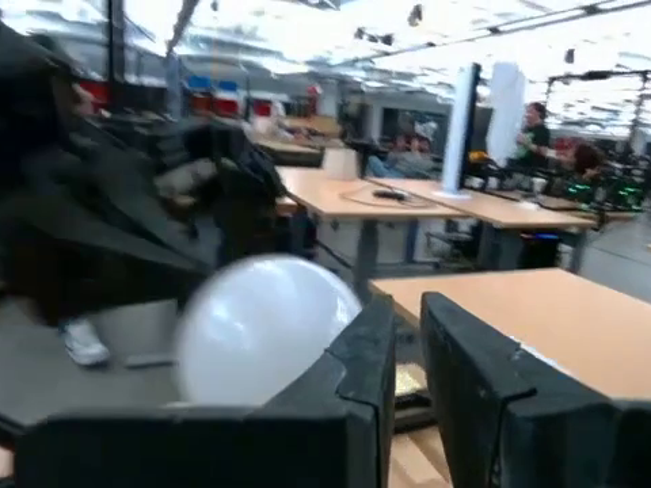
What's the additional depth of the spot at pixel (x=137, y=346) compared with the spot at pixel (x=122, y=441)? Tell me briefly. By about 7.2 feet.
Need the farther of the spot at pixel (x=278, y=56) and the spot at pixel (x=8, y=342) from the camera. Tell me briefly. It would be the spot at pixel (x=278, y=56).
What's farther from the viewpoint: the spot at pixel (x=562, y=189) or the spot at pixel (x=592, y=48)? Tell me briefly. Farther: the spot at pixel (x=592, y=48)
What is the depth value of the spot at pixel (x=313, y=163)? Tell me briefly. Around 11.6 feet.
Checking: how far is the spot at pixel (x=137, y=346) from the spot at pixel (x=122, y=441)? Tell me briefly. Close to 7.9 feet.
